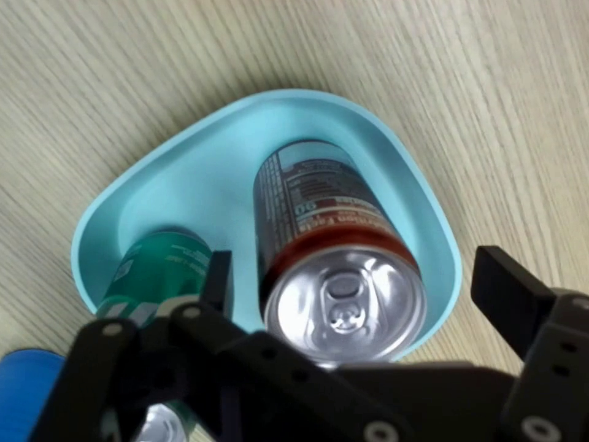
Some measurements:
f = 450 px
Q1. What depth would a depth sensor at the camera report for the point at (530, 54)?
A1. 222mm.

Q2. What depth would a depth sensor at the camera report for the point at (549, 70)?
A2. 227mm.

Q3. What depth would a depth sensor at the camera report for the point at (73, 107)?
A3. 213mm.

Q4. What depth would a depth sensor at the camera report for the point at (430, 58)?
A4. 218mm.

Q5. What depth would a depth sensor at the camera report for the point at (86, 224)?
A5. 223mm.

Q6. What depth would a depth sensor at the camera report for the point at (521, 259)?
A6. 285mm.

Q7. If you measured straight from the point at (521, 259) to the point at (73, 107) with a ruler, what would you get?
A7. 269mm.

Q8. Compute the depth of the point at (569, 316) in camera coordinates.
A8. 118mm.

